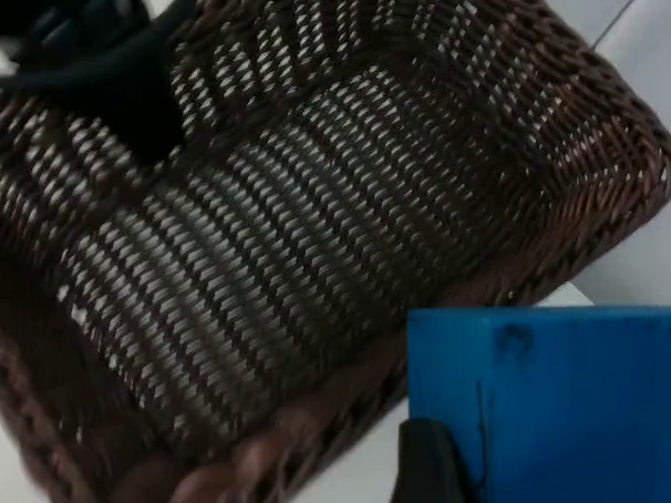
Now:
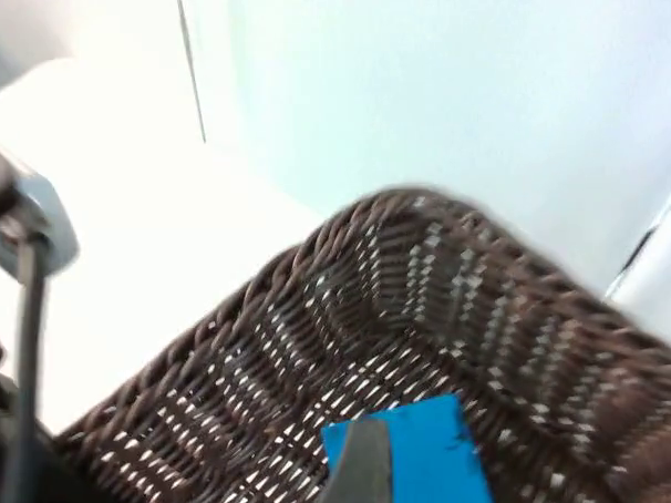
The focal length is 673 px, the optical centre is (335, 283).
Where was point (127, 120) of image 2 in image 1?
out of view
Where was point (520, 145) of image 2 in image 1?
out of view
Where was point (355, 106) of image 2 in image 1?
out of view
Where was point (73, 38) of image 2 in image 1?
out of view
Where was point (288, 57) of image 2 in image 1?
out of view
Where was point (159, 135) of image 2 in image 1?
out of view
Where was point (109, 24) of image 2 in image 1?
out of view
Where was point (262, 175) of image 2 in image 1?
out of view
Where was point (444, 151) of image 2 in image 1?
out of view
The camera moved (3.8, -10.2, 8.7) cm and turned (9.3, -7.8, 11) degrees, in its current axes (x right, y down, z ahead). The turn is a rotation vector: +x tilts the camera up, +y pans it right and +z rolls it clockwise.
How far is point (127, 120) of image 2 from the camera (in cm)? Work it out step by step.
Match in image 1: out of view, so can't triangulate
Estimated depth ≈ 68.1 cm
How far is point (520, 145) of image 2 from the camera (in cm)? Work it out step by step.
Match in image 1: out of view, so can't triangulate
Estimated depth ≈ 42.1 cm
